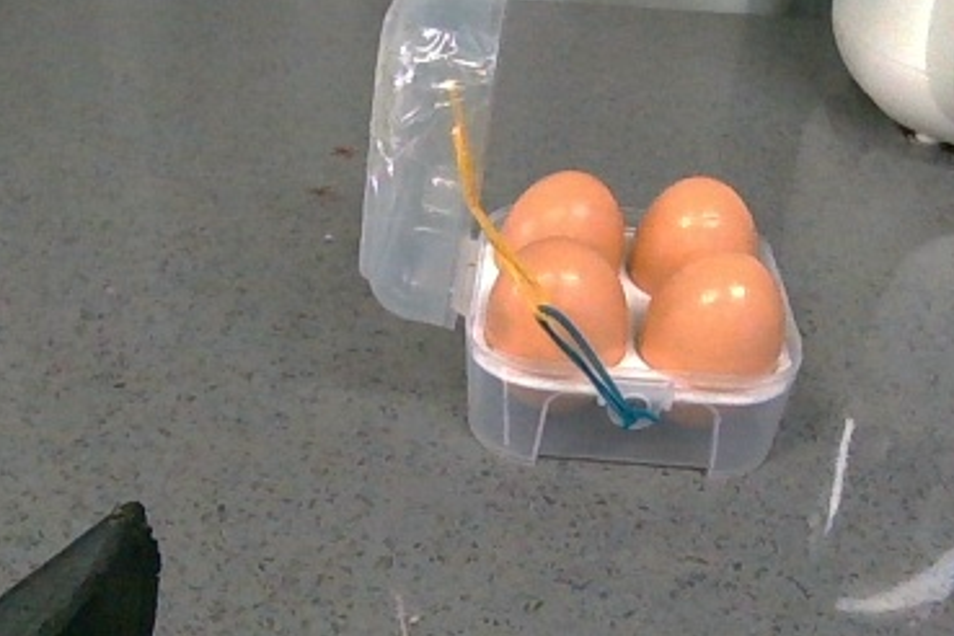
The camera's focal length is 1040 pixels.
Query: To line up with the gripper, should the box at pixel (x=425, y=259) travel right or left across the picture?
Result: right
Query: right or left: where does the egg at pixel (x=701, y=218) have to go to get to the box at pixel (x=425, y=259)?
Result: left
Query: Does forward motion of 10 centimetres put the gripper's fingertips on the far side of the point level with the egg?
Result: no
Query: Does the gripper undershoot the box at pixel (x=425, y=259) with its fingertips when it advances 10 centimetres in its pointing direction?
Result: yes
